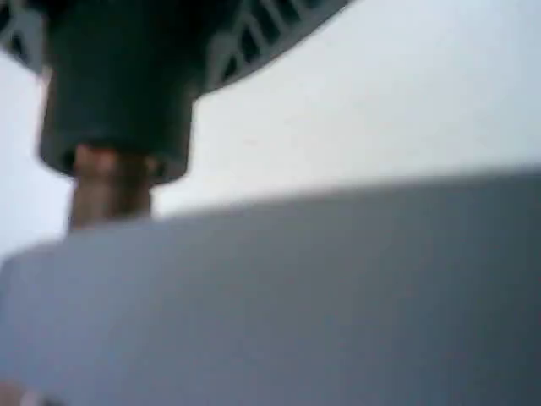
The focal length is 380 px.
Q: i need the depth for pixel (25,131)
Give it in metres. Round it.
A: 0.35 metres
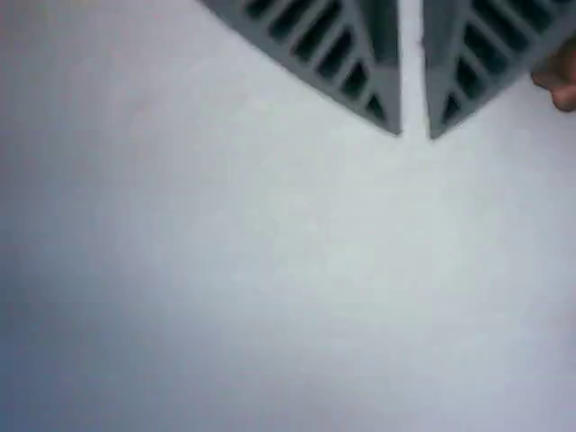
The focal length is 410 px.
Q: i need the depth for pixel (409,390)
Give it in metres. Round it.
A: 0.16 metres
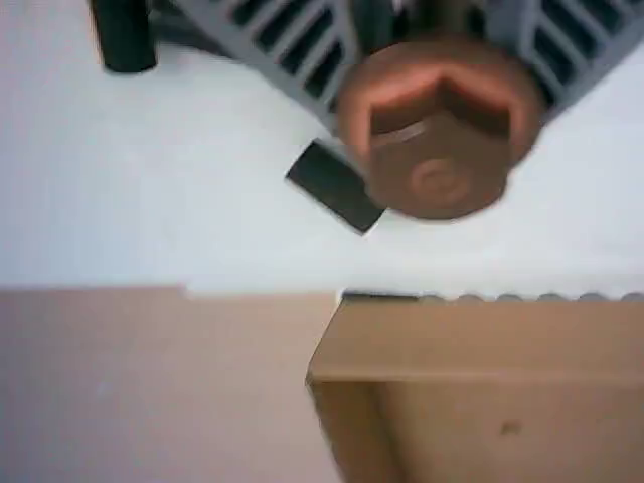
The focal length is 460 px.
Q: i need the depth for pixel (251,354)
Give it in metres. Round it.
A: 0.27 metres
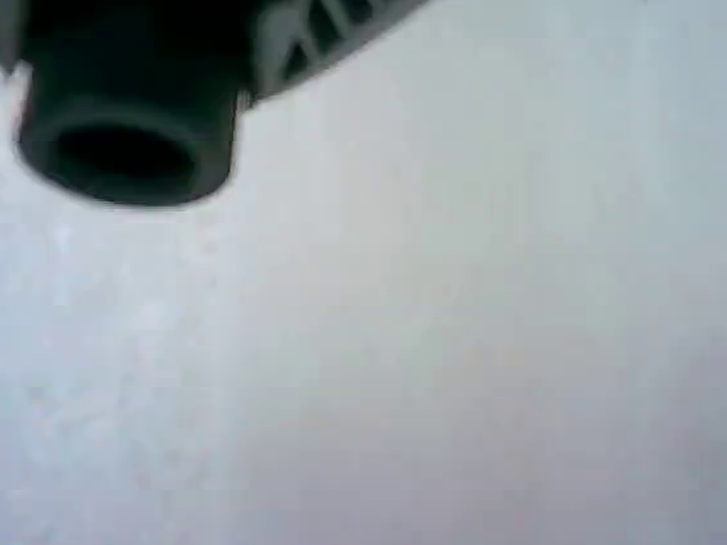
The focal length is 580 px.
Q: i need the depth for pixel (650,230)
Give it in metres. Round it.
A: 0.22 metres
